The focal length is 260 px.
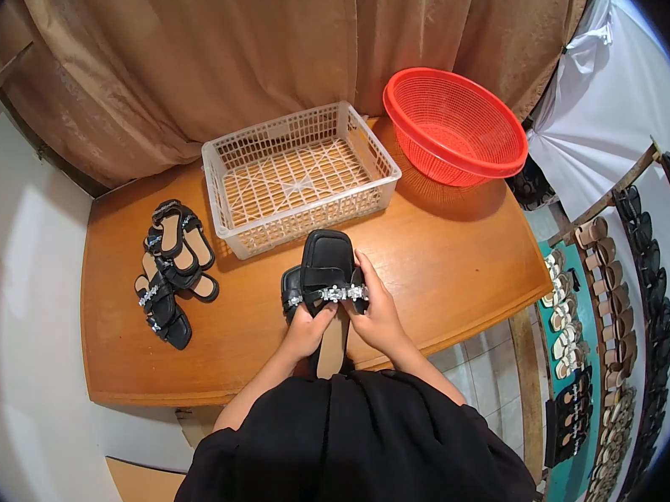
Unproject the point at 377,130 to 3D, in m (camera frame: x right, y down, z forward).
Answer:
(0.151, -0.414, 0.820)

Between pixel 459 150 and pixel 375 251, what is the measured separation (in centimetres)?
51.7

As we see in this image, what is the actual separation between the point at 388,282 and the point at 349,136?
1.502ft

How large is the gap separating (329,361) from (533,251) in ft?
2.406

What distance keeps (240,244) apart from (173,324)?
0.271 meters

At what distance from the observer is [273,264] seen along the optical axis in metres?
0.631

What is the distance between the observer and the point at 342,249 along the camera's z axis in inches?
14.22

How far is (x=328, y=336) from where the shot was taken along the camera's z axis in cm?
37.1

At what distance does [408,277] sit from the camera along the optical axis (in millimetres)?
629

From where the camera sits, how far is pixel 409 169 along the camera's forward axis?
0.760 meters

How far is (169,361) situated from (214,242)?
13.65 inches

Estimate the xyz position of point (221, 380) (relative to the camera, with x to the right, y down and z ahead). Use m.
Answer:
(-0.267, 0.316, 0.526)

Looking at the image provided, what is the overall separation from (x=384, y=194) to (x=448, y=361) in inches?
40.80

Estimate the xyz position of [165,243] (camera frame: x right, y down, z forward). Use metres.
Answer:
(-0.418, -0.017, 0.547)

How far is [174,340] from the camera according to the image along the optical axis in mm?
538

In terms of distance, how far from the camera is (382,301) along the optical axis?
0.333 m

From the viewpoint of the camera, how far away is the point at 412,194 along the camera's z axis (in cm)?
72.5

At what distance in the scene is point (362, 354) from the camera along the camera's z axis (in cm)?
54.8
